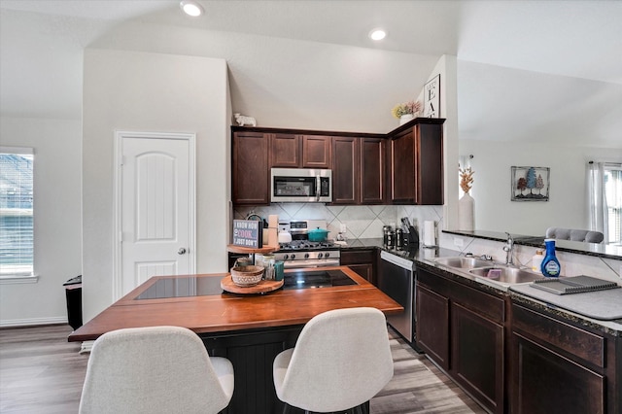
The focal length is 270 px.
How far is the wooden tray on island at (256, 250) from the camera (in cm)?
152.6
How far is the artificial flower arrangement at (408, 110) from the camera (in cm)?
327.7
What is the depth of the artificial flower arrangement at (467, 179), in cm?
286.1
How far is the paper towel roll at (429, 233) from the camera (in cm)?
310.2
